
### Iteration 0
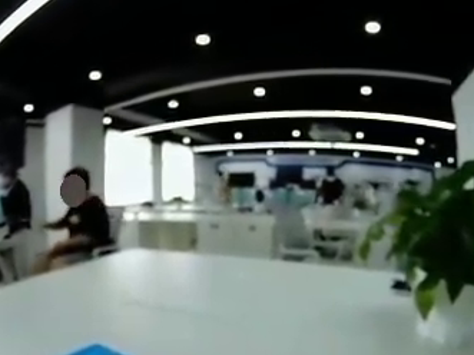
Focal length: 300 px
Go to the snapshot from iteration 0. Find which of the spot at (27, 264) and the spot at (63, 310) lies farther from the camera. The spot at (27, 264).

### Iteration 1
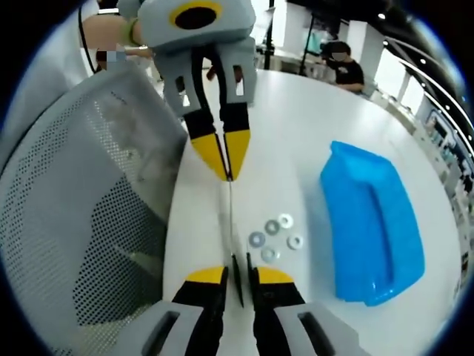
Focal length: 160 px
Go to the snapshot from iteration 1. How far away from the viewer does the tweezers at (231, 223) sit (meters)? 0.15 meters.
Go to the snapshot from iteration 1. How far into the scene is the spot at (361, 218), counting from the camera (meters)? 0.10 meters.

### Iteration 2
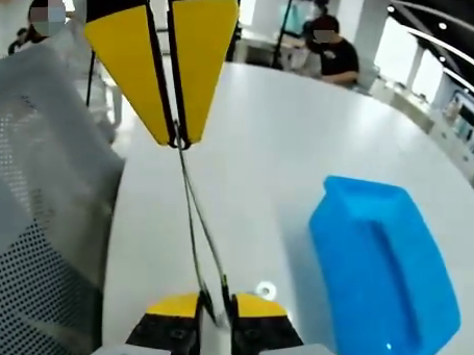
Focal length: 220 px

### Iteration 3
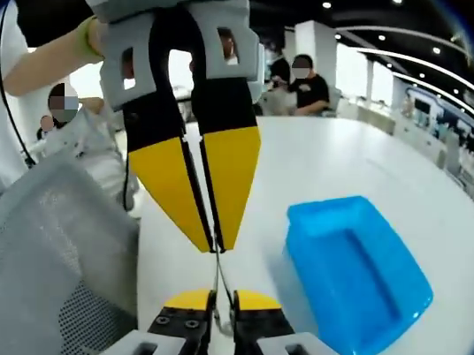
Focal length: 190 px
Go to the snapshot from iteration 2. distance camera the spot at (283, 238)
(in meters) 0.19 meters.
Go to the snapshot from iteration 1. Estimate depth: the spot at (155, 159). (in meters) 0.17 meters.

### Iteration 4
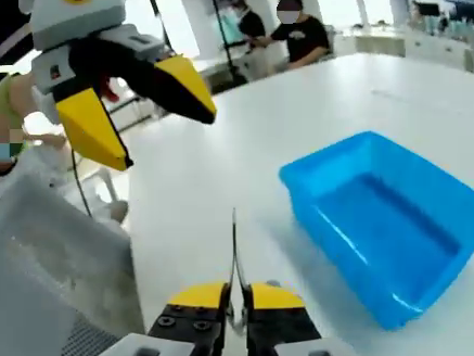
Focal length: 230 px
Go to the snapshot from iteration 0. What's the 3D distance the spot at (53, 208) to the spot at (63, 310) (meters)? 3.83 meters.

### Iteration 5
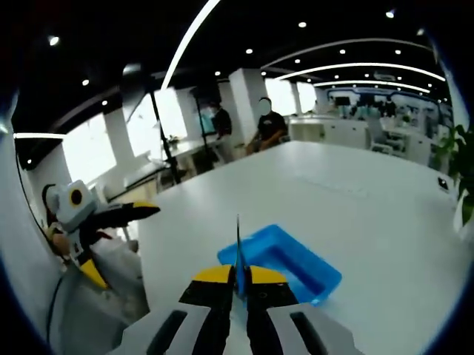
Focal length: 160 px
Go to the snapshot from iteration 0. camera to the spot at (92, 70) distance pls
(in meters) 3.31 meters.
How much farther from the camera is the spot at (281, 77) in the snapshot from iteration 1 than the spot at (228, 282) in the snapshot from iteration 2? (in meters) 0.34 meters.
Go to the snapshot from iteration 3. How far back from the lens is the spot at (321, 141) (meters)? 0.54 meters.
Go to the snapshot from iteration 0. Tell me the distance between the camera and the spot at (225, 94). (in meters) 4.68 meters.
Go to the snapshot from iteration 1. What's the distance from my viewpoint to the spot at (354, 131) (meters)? 0.28 meters.
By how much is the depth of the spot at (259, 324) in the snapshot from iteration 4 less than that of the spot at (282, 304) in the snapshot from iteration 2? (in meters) 0.07 meters.
